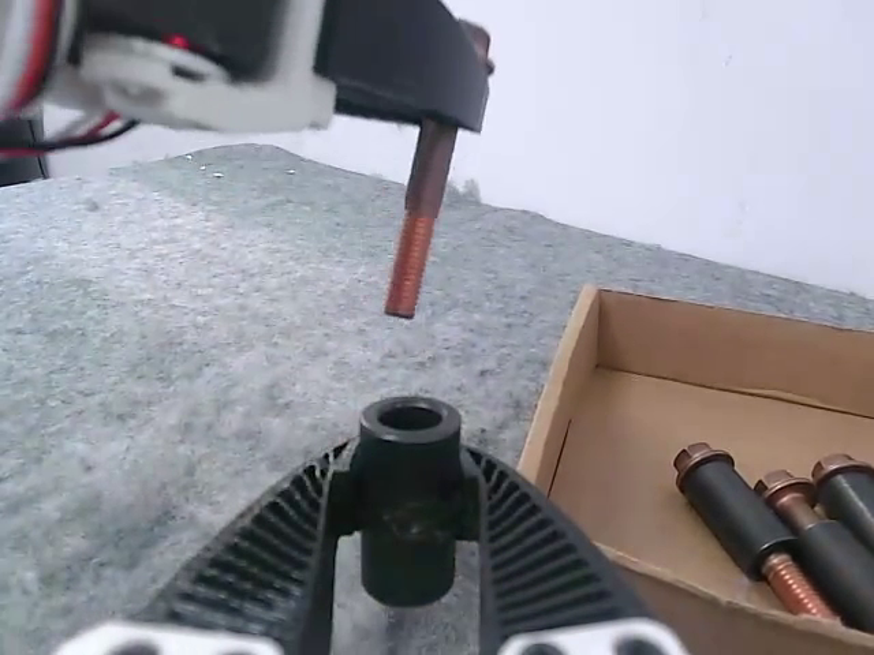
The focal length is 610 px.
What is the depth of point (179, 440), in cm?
23.9
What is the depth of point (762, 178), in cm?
41.0
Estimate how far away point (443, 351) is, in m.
0.31
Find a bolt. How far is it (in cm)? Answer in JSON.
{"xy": [413, 242], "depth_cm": 15.9}
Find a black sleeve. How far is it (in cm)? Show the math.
Location: (407, 509)
Edges: (407, 395), (421, 605)
Apparent size = √((421 − 407)² + (605 − 395)²) = 210 px
Physical size ≈ 3.8 cm
Distance = focal length × physical size ÷ apparent size = 610 × 3.8 ÷ 210 = 11.0 cm
